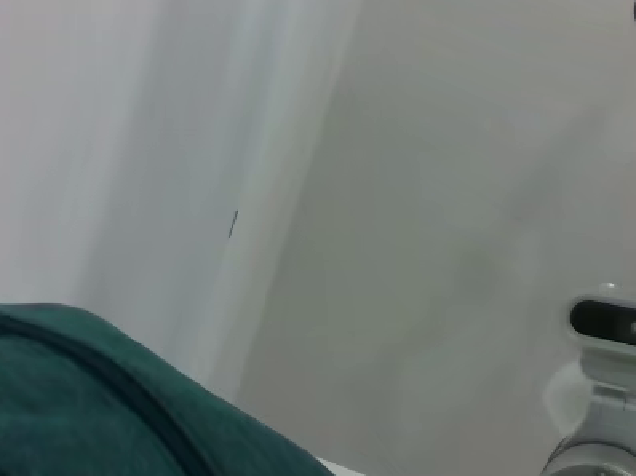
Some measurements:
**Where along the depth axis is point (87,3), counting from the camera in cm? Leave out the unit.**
79

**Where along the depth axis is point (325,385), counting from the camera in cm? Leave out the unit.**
162

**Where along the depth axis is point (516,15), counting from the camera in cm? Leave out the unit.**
160

